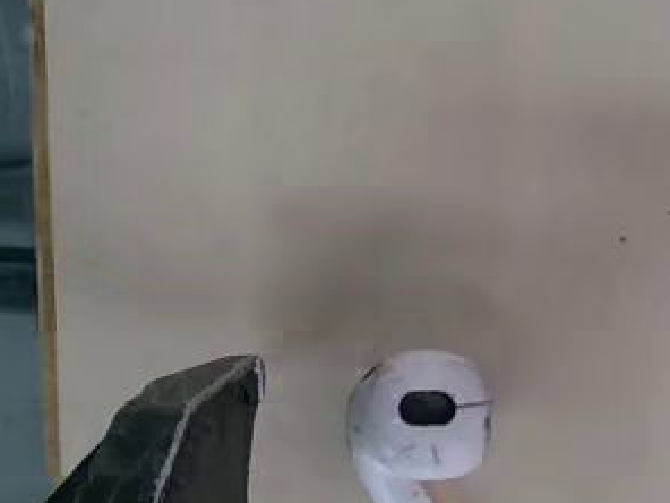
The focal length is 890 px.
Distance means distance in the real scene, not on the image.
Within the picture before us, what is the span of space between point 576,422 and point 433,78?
0.152 ft

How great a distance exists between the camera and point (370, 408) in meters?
0.10

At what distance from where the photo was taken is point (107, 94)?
0.10 m

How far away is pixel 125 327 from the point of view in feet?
0.36

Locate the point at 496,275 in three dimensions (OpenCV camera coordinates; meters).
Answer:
(0.020, 0.003, 0.105)

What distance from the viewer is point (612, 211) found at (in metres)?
0.10

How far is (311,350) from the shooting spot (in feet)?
0.36

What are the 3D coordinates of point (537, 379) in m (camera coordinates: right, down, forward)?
(0.025, 0.016, 0.108)

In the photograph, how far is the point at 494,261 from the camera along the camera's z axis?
0.10 m

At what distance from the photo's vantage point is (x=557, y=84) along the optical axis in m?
0.10

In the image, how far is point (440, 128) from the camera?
0.333 ft

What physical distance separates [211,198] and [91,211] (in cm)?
1.4

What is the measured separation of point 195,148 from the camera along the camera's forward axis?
0.10m

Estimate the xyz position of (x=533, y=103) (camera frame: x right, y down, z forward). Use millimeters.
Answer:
(23, -17, 100)

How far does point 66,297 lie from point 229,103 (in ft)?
0.10

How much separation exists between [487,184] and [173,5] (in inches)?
1.57

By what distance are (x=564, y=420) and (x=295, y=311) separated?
0.04 m
